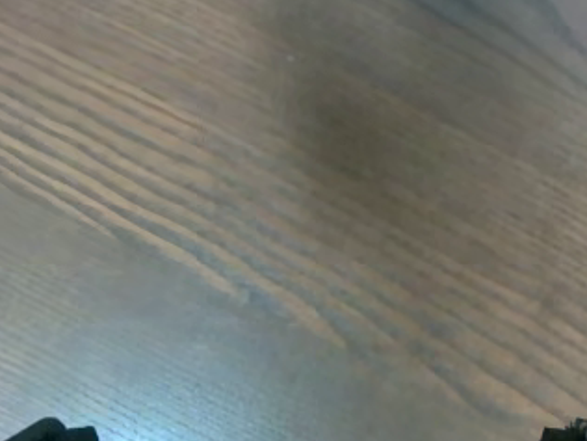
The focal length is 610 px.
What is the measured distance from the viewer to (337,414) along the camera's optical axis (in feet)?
1.050

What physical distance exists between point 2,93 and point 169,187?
105 millimetres

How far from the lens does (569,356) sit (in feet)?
1.086

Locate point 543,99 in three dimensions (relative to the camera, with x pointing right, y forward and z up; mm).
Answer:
(149, 355, 72)

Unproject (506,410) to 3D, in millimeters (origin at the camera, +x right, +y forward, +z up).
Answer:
(118, 325, -105)

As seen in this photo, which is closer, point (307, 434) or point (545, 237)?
point (307, 434)

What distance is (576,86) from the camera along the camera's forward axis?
0.358 meters

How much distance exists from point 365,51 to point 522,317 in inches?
6.99

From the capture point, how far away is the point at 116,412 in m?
0.315

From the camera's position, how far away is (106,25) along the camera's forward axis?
0.349m

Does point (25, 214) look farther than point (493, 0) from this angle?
No

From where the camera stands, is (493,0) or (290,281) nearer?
(290,281)

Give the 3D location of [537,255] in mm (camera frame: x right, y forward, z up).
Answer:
(140, 340, -20)

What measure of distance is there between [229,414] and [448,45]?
24.4cm

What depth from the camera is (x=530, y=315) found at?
0.334 m

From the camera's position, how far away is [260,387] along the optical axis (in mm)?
321

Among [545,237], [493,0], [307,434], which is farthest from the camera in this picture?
[493,0]

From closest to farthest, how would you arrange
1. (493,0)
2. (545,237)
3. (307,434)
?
(307,434)
(545,237)
(493,0)

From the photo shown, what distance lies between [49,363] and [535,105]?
30.9 centimetres

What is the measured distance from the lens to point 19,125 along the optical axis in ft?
1.107

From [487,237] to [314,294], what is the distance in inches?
4.10

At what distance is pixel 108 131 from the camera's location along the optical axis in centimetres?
33.9

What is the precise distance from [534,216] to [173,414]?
0.229 meters
